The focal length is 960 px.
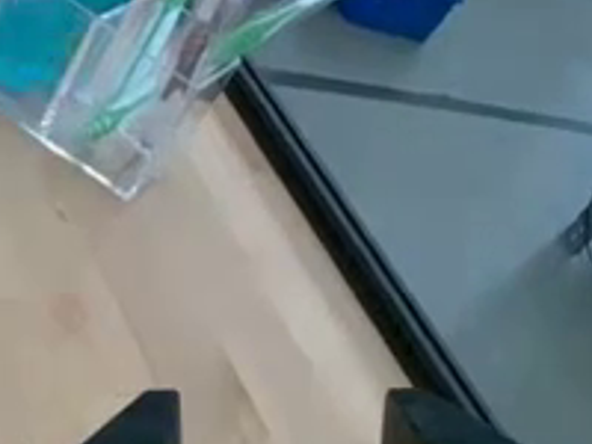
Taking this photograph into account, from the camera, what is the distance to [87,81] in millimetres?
471

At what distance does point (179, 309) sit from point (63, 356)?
0.076m

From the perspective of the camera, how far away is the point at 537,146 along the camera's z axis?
3290 mm

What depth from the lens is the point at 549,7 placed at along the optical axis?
454.3cm

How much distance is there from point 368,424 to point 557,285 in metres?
2.271

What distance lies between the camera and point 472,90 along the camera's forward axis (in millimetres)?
3334

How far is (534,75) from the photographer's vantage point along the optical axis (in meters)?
3.799

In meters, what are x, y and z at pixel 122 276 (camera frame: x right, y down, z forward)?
(-0.084, 0.026, 0.450)

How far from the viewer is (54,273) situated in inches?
16.78

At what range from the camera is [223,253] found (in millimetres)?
507

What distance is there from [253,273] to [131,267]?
0.249 ft

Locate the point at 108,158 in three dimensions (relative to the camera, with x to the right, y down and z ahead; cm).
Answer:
(-9.8, -3.2, 48.8)

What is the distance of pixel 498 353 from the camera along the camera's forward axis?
2.245m

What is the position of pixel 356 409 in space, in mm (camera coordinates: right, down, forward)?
(28, 93, 476)

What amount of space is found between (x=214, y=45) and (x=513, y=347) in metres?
1.947

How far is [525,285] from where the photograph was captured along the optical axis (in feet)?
8.379
